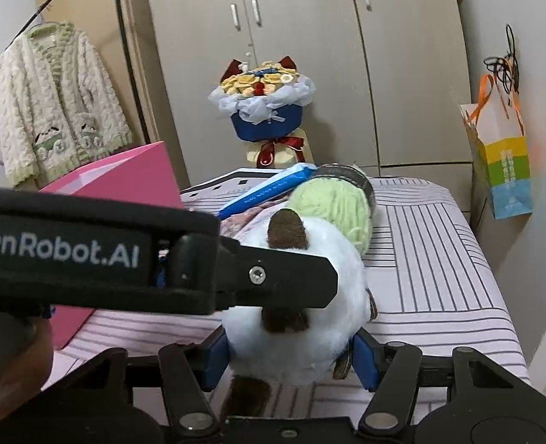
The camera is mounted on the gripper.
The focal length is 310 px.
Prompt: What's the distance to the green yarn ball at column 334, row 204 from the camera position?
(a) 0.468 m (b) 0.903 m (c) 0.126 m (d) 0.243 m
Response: d

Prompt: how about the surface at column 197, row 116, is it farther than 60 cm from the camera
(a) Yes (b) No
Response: a

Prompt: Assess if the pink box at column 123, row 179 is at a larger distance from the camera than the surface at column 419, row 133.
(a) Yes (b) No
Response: b

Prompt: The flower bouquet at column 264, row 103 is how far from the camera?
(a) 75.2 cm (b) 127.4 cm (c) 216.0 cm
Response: a

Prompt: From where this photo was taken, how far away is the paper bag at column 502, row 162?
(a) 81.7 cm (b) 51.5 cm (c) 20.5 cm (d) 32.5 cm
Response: b

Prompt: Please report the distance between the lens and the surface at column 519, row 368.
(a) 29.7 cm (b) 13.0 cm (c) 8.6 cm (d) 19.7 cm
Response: b

